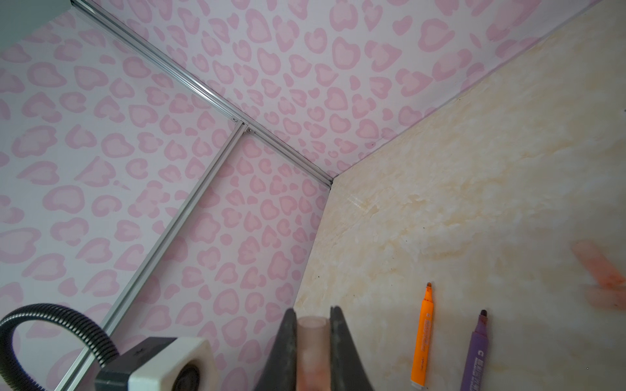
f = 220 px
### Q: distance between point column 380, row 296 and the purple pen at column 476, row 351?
The distance is about 167 millimetres.

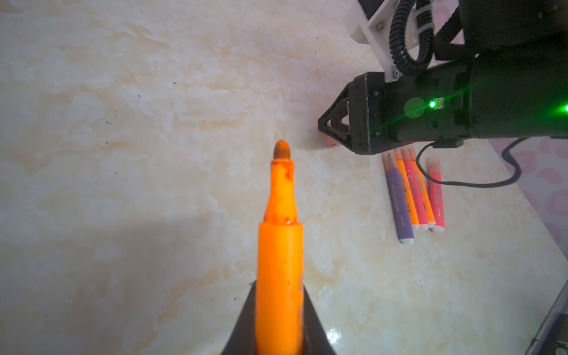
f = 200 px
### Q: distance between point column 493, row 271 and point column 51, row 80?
The distance is about 593 millimetres.

